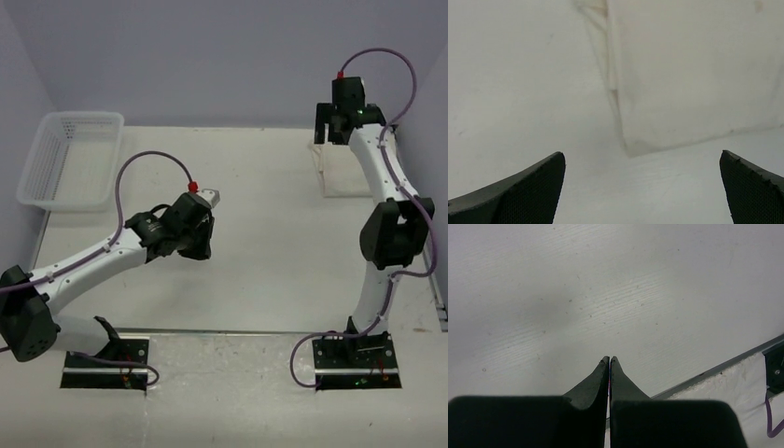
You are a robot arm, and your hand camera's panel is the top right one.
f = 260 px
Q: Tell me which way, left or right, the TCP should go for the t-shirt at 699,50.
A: Right.
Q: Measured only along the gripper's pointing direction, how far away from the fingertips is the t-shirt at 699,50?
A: 0.214m.
